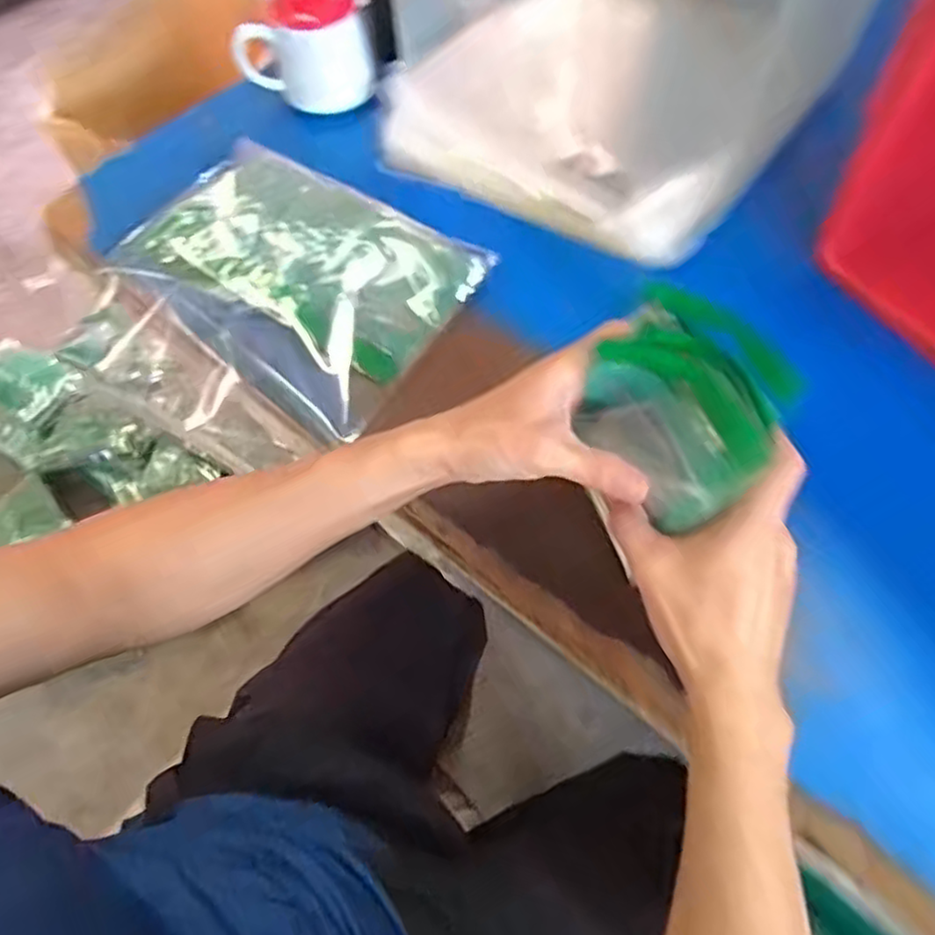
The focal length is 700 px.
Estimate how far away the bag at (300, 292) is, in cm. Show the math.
Edge pixels: (194, 181), (416, 360)
Real span ≈ 25.8 cm
Apparent span = √((416 − 194)² + (360 − 181)²) = 285 px
Depth = focal length × real span ÷ apparent span = 700 × 25.8 ÷ 285 = 63.4 cm
